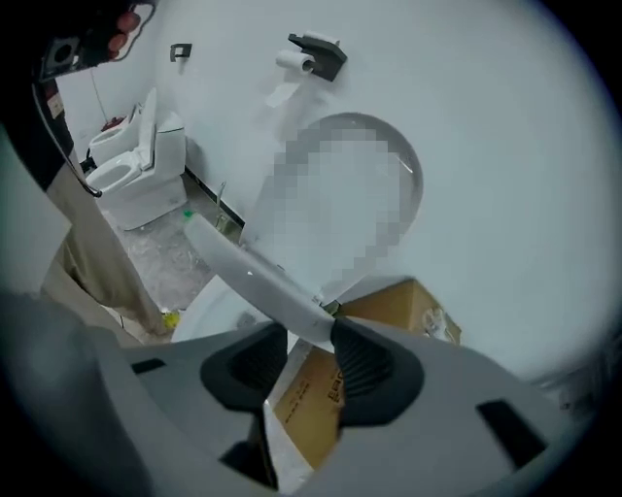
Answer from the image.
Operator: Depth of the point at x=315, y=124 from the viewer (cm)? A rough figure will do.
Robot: 25 centimeters
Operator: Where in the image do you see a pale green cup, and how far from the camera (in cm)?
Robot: No pale green cup in view, so I can't say.
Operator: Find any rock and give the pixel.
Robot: I can't tell, because I don't see any rock.
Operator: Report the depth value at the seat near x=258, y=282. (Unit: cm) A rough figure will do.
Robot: 9 centimeters
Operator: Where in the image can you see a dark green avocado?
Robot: I can't tell, because I don't see any dark green avocado.
